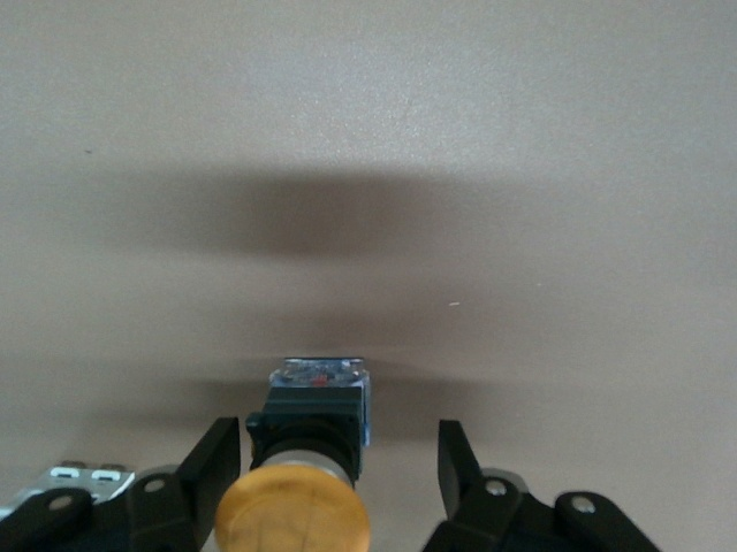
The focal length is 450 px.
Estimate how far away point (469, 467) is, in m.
0.121
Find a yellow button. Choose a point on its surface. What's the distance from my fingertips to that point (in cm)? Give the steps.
Where the fingertips would meet: pixel (342, 439), depth ≈ 16.4 cm
Yellow button: pixel (294, 523), depth ≈ 10.5 cm
Forward = object depth − fingertip depth = 10.5 − 16.4 = -5.9 cm
Right of the fingertips ≈ -0.7 cm
Down from the fingertips ≈ -0.1 cm
Distance = √(forward² + right² + down²) = √((-5.9)² + (-0.7)² + (-0.1)²) = 5.9 cm
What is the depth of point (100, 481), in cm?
18.1
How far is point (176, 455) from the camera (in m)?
0.189
